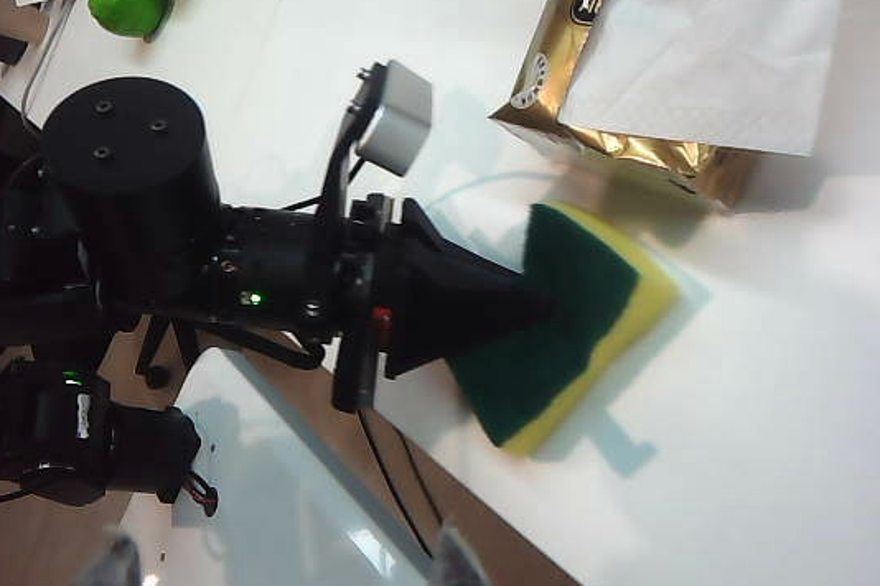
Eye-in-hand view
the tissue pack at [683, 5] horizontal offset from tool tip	Right: 12cm.
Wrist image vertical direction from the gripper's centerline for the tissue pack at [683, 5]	Up.
